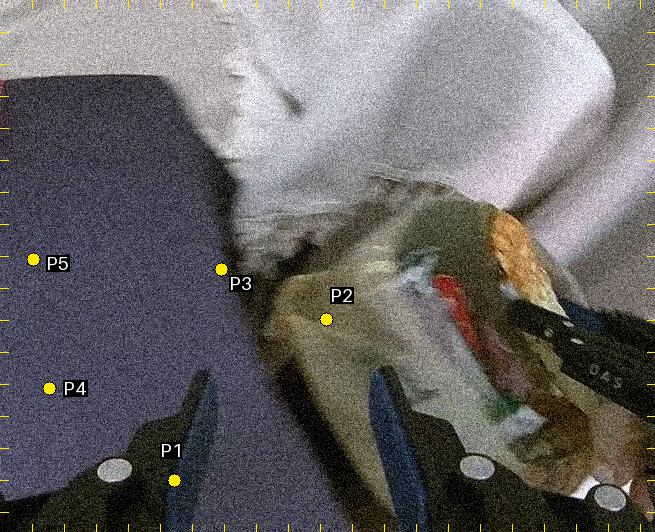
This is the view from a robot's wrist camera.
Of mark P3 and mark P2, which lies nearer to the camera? mark P3
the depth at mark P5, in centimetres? 18.4
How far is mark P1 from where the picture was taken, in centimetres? 7.4
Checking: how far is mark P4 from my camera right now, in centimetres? 15.4
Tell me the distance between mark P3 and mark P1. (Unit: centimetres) 15.9
